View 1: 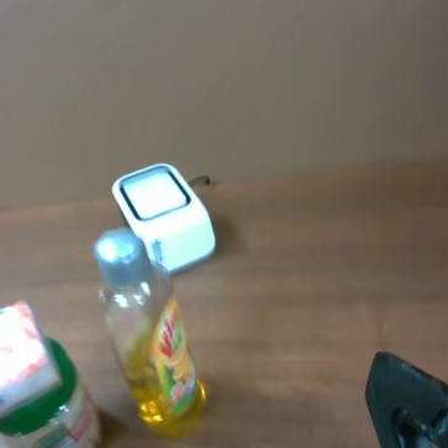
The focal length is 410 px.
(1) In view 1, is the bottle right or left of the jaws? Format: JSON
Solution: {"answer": "left"}
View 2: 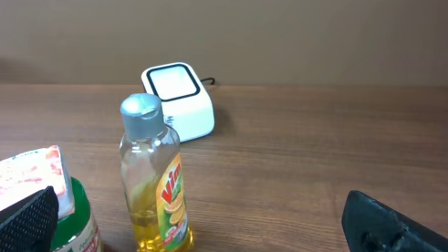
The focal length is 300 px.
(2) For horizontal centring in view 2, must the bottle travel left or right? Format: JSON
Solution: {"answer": "right"}
